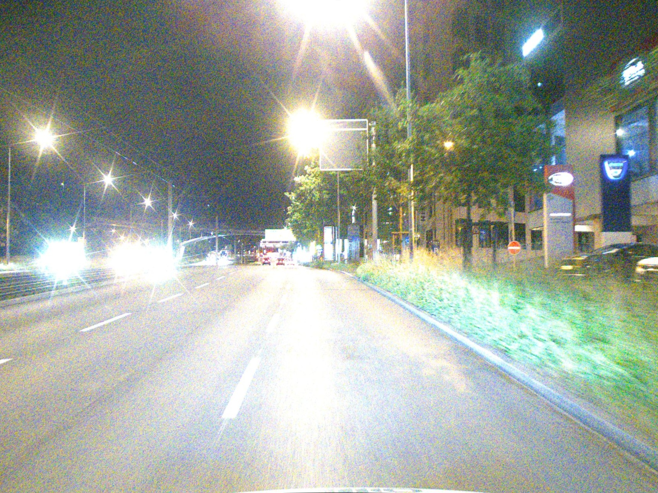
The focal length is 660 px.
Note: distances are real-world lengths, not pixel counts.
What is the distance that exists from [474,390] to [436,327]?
5.60 meters

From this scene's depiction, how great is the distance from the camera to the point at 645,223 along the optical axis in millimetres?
38551

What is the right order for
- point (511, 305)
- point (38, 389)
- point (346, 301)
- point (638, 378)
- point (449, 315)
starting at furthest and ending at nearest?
point (346, 301), point (449, 315), point (511, 305), point (38, 389), point (638, 378)

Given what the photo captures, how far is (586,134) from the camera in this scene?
3233cm

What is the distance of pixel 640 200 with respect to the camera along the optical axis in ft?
88.8

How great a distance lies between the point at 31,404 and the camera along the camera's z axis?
6.32 m

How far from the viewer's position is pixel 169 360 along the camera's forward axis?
8866mm

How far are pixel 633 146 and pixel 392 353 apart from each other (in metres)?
22.5

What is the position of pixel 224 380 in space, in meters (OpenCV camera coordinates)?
(-1.19, 1.46, 7.58)

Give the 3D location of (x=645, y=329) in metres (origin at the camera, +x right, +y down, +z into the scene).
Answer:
(3.19, 0.80, 6.68)

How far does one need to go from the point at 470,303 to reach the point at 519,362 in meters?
3.62

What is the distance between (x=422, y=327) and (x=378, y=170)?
606 inches

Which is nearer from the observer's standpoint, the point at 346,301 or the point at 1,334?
the point at 1,334

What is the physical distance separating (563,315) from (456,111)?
779 centimetres

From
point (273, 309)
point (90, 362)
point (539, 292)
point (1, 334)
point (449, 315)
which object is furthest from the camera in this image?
point (273, 309)

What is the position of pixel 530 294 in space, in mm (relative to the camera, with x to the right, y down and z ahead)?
(3185, 721, 10450)

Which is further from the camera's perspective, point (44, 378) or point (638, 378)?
point (44, 378)

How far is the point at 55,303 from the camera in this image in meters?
16.5

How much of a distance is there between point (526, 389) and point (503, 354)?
1590 millimetres

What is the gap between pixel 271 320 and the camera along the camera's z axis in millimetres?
13767

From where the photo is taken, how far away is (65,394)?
22.4 feet

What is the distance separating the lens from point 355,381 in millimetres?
7521

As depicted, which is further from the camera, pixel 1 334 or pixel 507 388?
pixel 1 334
